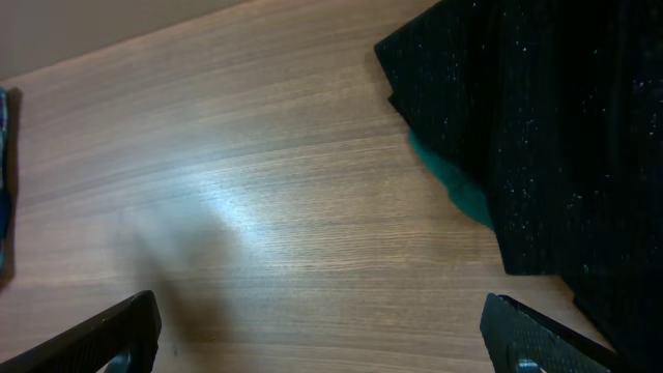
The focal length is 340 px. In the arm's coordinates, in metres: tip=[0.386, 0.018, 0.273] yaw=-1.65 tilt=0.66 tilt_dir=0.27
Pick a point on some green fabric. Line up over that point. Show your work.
Green fabric: pixel (466, 193)
Spot straight below the gripper: (396, 264)
Error right in the picture: about 0.074 m
Error up in the picture: about 0.073 m
Picture right, in the arm's axes = (cos(yaw), sin(yaw)) = (cos(-1.65), sin(-1.65)) = (-0.079, -0.997)
Picture up, in the arm's axes = (-sin(yaw), cos(yaw)) = (0.997, -0.079)
Move = error right * picture right + error up * picture up = 0.074 * (-0.079, -0.997) + 0.073 * (0.997, -0.079) = (0.067, -0.080) m
Target = tip + move = (0.386, 0.018) + (0.067, -0.080) = (0.453, -0.062) m
Distance to move = sqrt(0.067^2 + (-0.080)^2) = 0.104 m
Lined up to begin with (within 0.02 m)? 0.104 >= 0.02, so no
